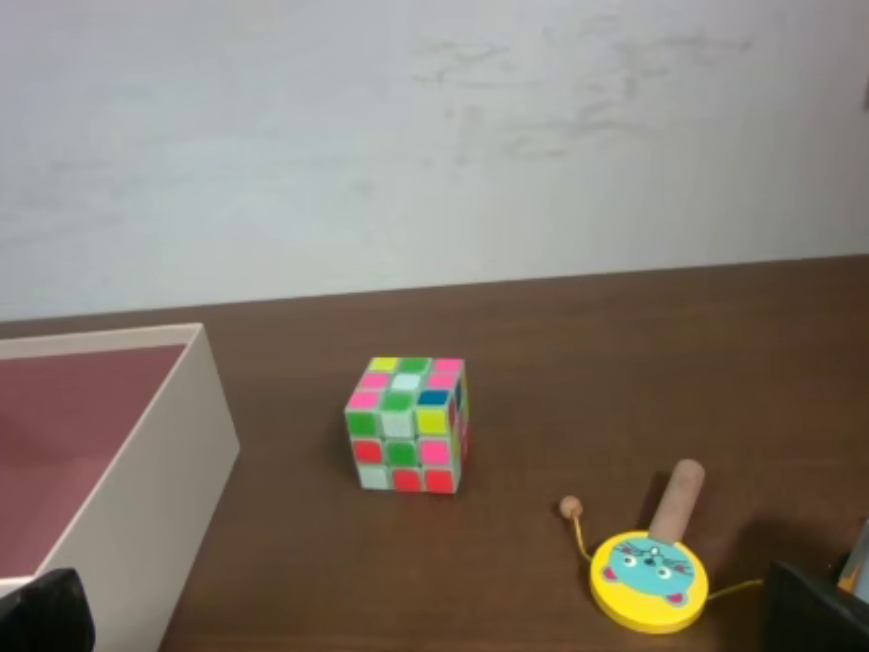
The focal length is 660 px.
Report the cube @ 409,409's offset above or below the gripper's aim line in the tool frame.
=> 97 millimetres down.
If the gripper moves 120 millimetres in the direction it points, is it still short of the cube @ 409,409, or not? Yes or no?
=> Yes.
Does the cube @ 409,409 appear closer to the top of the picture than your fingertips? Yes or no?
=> Yes.
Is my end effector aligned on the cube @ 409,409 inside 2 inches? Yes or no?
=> No.
